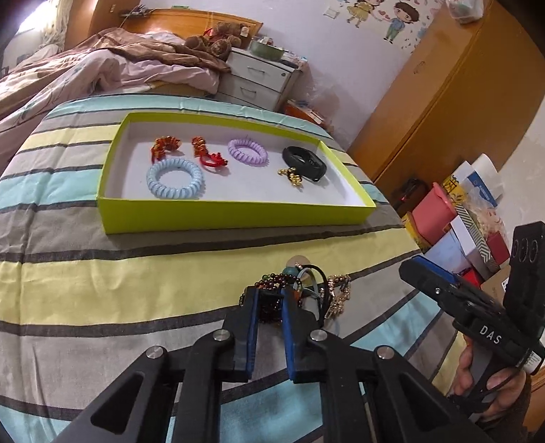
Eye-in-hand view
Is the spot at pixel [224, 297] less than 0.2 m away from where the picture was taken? yes
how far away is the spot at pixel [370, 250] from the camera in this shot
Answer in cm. 24.0 cm
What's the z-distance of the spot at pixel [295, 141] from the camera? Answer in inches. 12.3 in
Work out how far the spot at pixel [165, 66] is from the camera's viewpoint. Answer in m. 0.690 m
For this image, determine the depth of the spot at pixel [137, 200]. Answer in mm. 115 mm
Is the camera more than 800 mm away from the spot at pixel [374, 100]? yes
